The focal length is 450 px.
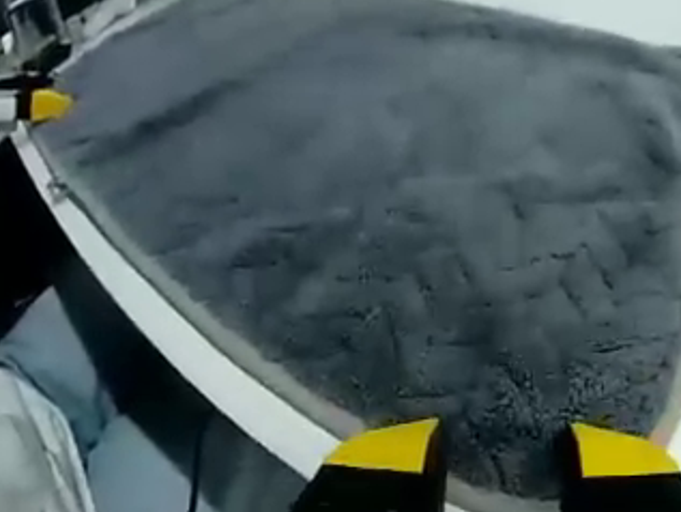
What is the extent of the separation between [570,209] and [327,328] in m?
0.104

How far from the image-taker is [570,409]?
0.112 meters

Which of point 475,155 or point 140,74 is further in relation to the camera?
point 140,74

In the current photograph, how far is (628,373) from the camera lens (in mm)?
114

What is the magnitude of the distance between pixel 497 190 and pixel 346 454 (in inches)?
5.00

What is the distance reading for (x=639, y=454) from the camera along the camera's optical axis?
0.077m

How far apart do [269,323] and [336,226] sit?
0.049m

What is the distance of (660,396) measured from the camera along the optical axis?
107mm

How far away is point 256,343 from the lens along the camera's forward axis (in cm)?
15.7

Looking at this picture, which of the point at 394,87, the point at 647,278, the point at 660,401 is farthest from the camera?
the point at 394,87

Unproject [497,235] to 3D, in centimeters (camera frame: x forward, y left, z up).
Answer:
(16.1, -5.8, 0.7)

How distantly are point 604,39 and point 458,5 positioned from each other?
0.141 metres

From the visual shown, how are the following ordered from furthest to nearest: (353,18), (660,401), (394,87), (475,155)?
(353,18), (394,87), (475,155), (660,401)

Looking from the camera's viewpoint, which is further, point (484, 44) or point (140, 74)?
point (140, 74)

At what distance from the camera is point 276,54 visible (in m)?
0.336

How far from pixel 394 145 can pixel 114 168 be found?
183mm

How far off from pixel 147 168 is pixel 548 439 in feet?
0.815

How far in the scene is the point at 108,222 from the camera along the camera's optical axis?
0.751 feet

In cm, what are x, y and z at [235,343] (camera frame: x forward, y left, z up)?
(16.1, 3.9, -3.1)

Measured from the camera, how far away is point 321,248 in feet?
0.581

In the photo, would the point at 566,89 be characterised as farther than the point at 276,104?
No

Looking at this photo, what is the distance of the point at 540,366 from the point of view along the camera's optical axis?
0.405ft

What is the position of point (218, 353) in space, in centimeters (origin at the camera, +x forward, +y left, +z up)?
(16.2, 4.7, -3.6)
